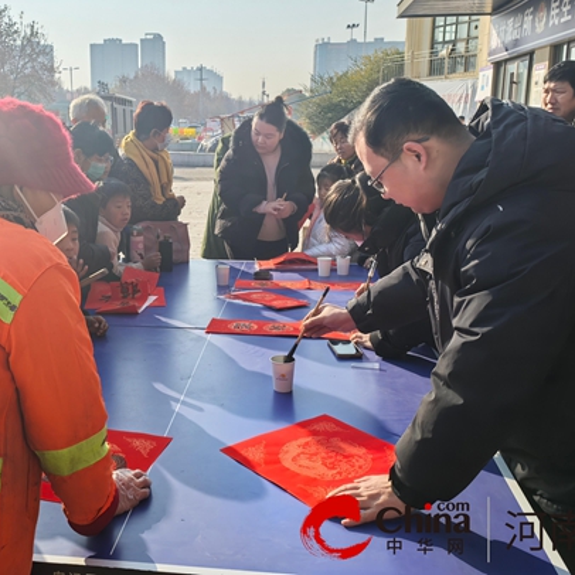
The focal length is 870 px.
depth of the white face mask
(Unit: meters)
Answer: 1.83 m
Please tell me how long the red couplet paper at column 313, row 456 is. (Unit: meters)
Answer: 0.38 m
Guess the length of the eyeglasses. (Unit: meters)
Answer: 0.15 m
